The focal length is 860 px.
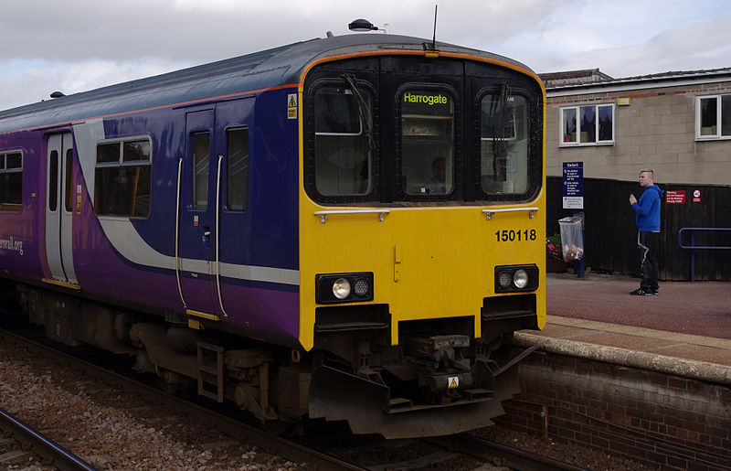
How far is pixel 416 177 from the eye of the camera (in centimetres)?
675

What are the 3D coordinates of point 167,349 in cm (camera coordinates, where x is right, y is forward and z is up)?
(-195, 845, -113)

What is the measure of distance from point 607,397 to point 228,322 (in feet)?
10.6

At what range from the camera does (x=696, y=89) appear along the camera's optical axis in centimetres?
2158

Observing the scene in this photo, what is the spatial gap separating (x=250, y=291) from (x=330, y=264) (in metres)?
0.75

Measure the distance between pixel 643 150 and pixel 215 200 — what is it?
1779cm

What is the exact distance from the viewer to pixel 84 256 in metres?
9.37

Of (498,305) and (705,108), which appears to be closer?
(498,305)

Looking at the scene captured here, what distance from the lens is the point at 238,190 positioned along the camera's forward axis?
6879 millimetres

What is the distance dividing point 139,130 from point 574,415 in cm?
486

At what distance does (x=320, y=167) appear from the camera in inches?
250

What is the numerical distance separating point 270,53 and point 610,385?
4054mm

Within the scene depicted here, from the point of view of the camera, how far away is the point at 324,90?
6375 mm

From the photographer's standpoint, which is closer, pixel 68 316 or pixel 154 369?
pixel 154 369

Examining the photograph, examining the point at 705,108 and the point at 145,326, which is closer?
the point at 145,326

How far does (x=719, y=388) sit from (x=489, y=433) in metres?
2.35

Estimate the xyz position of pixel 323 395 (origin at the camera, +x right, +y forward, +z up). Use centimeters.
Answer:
(-32, 643, -120)

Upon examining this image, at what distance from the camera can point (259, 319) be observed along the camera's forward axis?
260 inches

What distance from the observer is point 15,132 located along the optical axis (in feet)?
37.4

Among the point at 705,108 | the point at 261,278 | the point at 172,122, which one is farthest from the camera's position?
the point at 705,108

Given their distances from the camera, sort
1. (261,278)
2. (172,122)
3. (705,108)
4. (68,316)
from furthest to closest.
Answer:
(705,108) → (68,316) → (172,122) → (261,278)

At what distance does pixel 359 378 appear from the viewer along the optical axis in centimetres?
640

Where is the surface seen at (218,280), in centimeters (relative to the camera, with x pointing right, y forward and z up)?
(-120, 703, -37)
